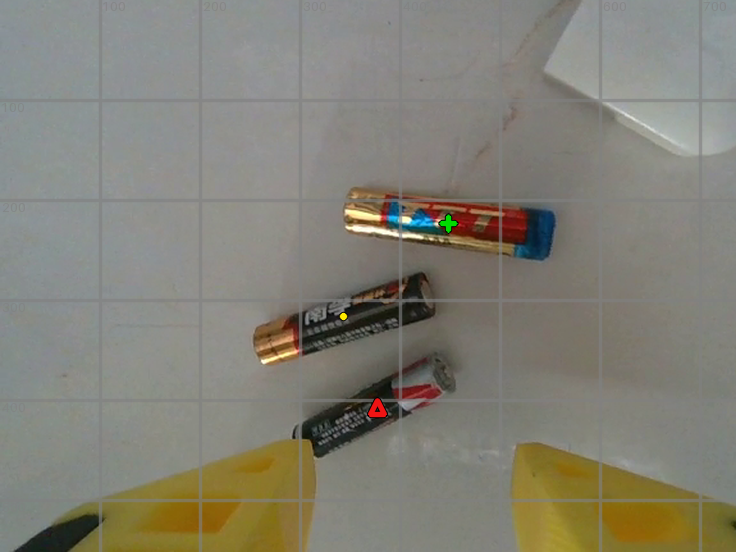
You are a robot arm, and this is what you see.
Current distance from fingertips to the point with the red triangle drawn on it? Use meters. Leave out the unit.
0.022

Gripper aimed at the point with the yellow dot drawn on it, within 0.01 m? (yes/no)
No

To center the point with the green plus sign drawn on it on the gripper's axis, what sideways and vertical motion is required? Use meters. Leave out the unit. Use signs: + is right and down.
(0.007, -0.039)

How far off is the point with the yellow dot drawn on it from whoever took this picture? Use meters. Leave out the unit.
0.110

